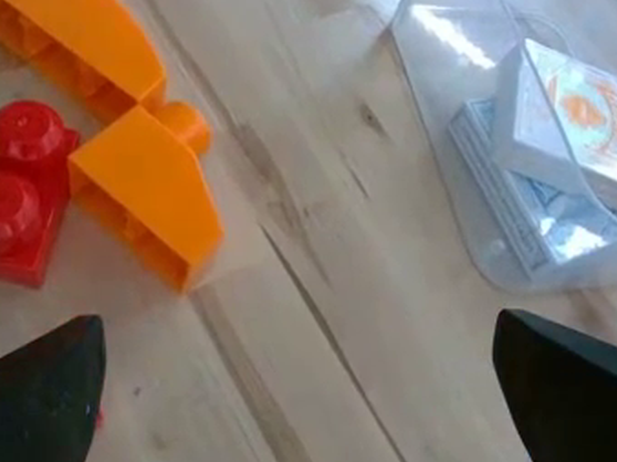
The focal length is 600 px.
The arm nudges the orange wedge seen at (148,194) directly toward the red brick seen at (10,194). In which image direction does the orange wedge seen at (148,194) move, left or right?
left
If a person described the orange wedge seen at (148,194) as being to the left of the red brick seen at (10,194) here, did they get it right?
no
